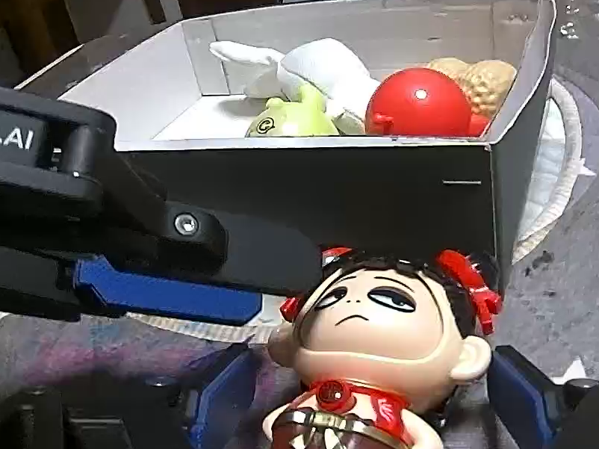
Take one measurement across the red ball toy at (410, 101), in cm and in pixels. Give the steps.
Physical size ≈ 4.3 cm
Edges: (369, 100), (469, 103)
Apparent size = √((469 - 369)² + (103 - 100)²) = 100 px
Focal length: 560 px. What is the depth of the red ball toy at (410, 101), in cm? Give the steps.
Distance = focal length · physical size / apparent size = 560 · 4.3 / 100 = 24.1 cm
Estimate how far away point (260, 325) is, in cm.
22.0
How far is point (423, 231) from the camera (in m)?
0.190
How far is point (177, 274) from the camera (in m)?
0.125
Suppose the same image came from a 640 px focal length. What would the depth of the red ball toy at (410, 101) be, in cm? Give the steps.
Distance = focal length · physical size / apparent size = 640 · 4.3 / 100 = 27.5 cm
